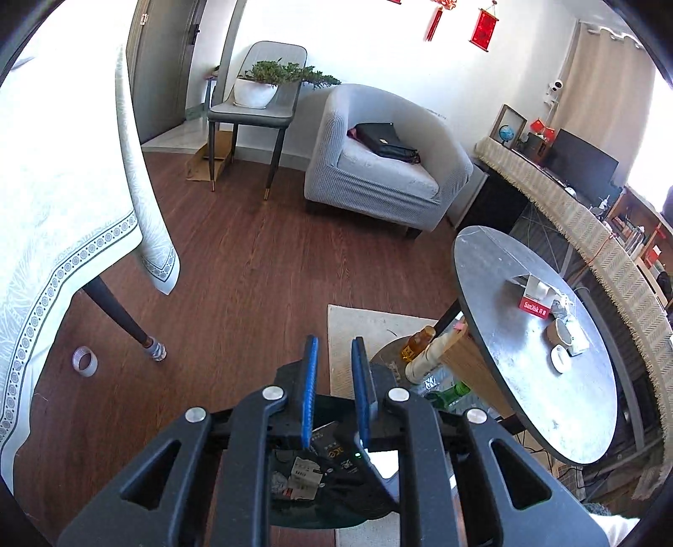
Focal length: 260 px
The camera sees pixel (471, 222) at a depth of 1.577 metres.
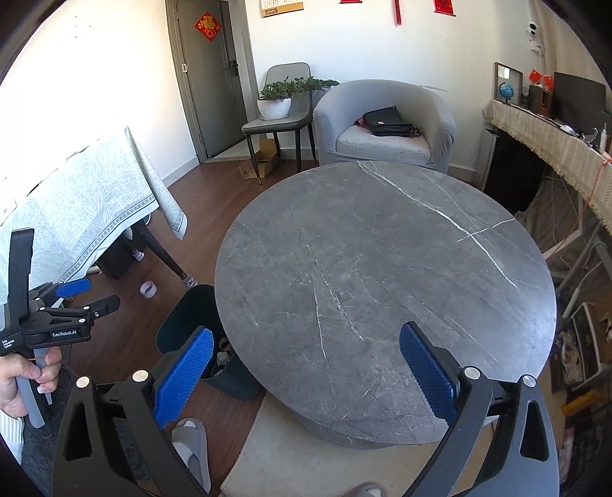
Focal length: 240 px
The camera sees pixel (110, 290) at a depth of 0.977 metres.
